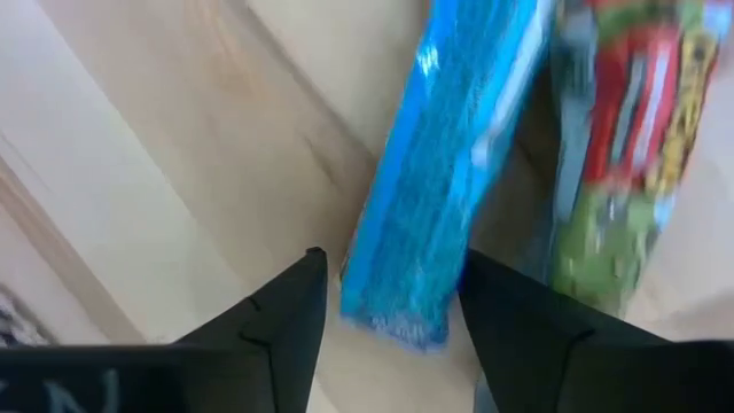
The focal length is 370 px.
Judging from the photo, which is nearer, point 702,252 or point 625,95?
point 625,95

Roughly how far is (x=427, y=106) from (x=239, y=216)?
2.63 inches

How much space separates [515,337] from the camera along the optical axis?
7.5 centimetres

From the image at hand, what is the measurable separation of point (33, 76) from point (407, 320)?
134 mm

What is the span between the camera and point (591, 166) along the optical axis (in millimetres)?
77

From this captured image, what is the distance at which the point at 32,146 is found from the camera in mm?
119

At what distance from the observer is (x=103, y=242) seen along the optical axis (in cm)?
12.2

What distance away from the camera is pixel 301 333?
75 mm

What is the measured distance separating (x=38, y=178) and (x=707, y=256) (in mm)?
202

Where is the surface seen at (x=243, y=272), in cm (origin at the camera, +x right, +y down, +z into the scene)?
(-3.8, 2.2, 11.9)

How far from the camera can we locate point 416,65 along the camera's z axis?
82mm

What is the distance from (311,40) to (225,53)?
25mm

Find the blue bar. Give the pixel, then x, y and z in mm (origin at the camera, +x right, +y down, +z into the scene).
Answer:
(442, 195), at (18, -2, 85)

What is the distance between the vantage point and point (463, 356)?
11.5 cm

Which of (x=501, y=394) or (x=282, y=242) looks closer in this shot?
(x=501, y=394)

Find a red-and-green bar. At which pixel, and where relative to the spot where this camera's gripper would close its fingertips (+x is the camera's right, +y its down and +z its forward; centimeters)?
(608, 150), offset (3.9, -2.9, -3.4)

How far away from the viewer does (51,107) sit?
0.115 m

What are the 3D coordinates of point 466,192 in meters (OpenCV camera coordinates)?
(0.023, -0.003, 0.085)

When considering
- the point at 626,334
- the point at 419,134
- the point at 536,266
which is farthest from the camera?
the point at 536,266
